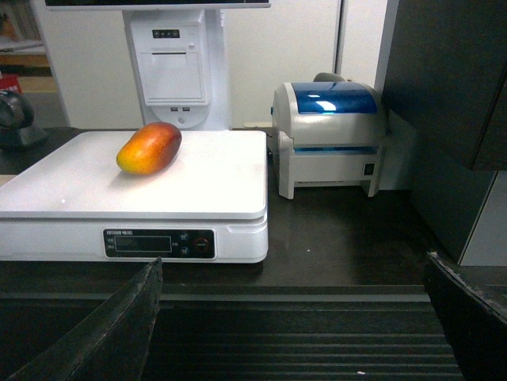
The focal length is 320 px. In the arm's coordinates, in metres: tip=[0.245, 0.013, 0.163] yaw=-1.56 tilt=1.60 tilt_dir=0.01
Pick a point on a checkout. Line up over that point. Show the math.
Checkout: at (301, 334)
Going straight down, the gripper lands: below the image
Error right in the image: about 0.040 m
Error up in the image: about 0.206 m
Image right, in the arm's axes = (cos(yaw), sin(yaw)) = (cos(-1.56), sin(-1.56)) = (0.011, -1.000)
Image up, in the arm's axes = (-sin(yaw), cos(yaw)) = (1.000, 0.011)
Move = error right * image right + error up * image up = 0.040 * (0.011, -1.000) + 0.206 * (1.000, 0.011) = (0.206, -0.038) m
Goal = tip + move = (0.245, 0.013) + (0.206, -0.038) = (0.451, -0.025) m
Length of the move = sqrt(0.206^2 + (-0.038)^2) = 0.209 m
Lined up to begin with (within 0.02 m)? 0.209 >= 0.02, so no
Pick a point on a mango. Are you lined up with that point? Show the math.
Mango: at (149, 148)
Going straight down, the gripper lands: below the image
Error right in the image: about -0.162 m
Error up in the image: about 0.320 m
Image right, in the arm's axes = (cos(yaw), sin(yaw)) = (cos(-1.56), sin(-1.56)) = (0.011, -1.000)
Image up, in the arm's axes = (-sin(yaw), cos(yaw)) = (1.000, 0.011)
Move = error right * image right + error up * image up = -0.162 * (0.011, -1.000) + 0.320 * (1.000, 0.011) = (0.318, 0.166) m
Goal = tip + move = (0.245, 0.013) + (0.318, 0.166) = (0.563, 0.179) m
Length of the move = sqrt(0.318^2 + 0.166^2) = 0.359 m
Lined up (within 0.02 m)? 0.359 >= 0.02, so no
